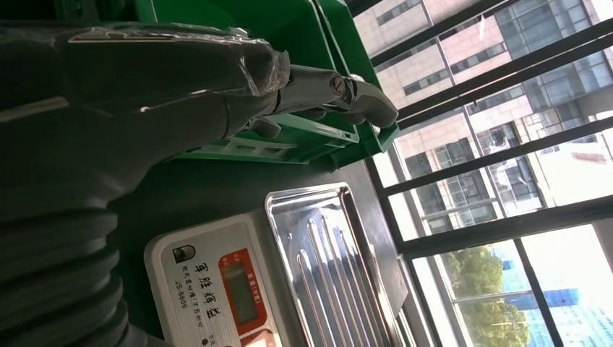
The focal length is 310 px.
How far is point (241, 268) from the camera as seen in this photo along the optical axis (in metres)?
0.277

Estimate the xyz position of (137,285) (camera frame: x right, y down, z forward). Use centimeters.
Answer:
(-14.1, 9.0, 25.6)

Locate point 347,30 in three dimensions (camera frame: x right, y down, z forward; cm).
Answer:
(10.8, -39.7, 84.5)

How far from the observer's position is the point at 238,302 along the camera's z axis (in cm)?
26.9

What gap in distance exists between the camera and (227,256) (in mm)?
276

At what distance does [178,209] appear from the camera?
318mm

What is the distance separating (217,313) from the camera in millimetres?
260

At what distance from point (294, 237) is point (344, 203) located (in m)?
0.164

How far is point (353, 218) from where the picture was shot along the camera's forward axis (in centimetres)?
48.0

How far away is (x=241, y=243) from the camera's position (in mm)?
284

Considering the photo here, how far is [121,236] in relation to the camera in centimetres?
26.0

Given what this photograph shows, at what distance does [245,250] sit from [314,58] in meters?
0.428

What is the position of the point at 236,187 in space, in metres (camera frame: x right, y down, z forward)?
(-0.093, 0.014, 0.405)

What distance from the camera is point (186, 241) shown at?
26.7 cm

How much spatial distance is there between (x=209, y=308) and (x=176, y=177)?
0.143 meters
